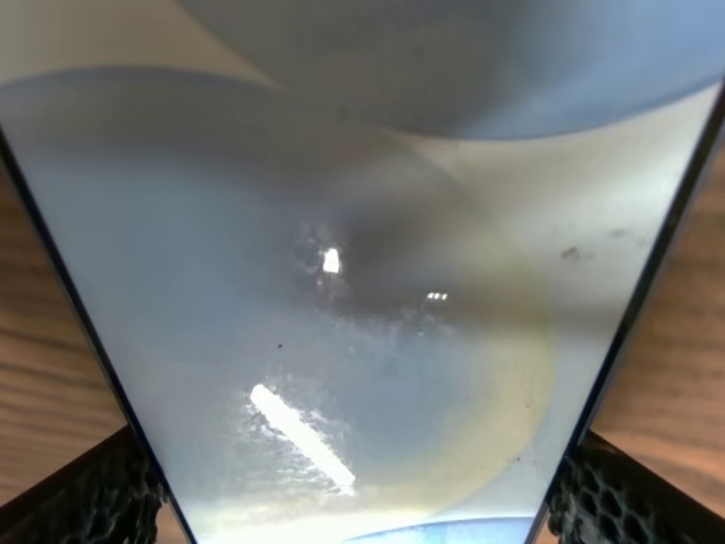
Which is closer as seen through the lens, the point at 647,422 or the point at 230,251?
the point at 230,251

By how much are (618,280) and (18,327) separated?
9.3 centimetres

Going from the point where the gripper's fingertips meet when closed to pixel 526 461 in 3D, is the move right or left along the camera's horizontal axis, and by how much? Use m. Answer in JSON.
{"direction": "right", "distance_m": 0.030}

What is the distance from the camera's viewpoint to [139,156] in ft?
0.190

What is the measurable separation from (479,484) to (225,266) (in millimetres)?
60

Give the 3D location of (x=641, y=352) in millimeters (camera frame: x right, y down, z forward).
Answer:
(46, 13, 81)

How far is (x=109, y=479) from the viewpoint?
0.075 meters

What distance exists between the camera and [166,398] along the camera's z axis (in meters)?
0.079

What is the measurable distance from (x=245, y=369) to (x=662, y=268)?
63 millimetres

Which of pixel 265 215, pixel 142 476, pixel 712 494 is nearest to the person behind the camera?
pixel 265 215

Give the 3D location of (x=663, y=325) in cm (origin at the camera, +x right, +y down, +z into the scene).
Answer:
(4.8, 0.9, 7.8)

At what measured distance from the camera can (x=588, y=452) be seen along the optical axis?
0.080 m

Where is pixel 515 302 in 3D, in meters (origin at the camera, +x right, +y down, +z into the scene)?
(0.021, 0.004, 0.068)

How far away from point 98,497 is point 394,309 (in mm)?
52

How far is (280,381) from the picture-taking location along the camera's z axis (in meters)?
0.075

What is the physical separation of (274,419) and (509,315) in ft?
0.133

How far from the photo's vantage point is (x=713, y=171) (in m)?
0.061

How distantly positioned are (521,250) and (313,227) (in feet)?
0.089

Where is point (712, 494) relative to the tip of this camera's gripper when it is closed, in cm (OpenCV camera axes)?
(7.9, 1.6, 1.3)

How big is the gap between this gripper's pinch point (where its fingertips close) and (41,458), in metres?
0.069

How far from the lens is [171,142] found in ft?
0.187

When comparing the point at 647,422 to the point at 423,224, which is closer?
the point at 423,224

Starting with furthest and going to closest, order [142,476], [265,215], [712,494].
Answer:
[712,494] → [142,476] → [265,215]

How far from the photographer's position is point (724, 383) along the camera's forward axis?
0.281 ft

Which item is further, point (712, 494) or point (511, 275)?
point (712, 494)

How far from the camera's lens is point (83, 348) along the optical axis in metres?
0.083
